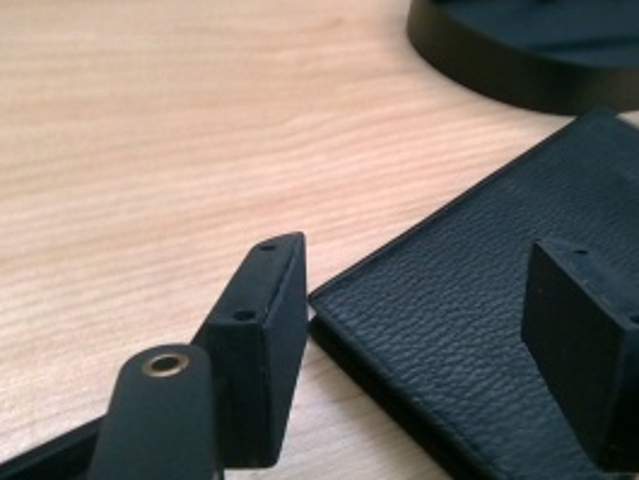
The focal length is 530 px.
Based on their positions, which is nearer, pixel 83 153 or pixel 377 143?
pixel 83 153

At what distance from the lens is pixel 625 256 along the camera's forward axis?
0.571 feet

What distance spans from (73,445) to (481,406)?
0.101 m

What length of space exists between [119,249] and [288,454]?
0.089m

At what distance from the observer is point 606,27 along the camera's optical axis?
353 millimetres

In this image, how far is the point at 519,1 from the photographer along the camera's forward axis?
1.204ft

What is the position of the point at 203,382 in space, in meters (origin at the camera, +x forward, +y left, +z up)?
(0.064, 0.014, -0.017)

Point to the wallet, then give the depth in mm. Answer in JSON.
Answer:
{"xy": [456, 305], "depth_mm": 156}

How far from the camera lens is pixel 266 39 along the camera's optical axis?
289 mm

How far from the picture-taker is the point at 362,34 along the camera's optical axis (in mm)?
305

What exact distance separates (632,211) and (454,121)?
94 mm

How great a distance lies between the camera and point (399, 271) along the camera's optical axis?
0.163 m

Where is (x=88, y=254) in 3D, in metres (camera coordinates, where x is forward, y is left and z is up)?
(0.176, 0.074, -0.005)

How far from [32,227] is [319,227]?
96mm

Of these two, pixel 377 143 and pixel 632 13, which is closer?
pixel 377 143

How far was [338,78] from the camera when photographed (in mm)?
268

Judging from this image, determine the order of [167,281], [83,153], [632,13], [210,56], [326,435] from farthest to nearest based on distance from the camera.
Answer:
[632,13] > [210,56] > [83,153] > [167,281] > [326,435]

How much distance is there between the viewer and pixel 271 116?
0.783 feet
